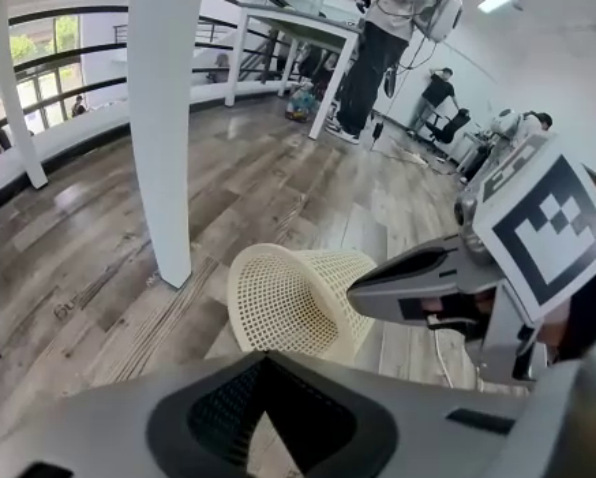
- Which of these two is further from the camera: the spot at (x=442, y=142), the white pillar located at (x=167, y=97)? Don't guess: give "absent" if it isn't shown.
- the spot at (x=442, y=142)
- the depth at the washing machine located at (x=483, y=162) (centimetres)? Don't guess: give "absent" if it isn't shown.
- absent
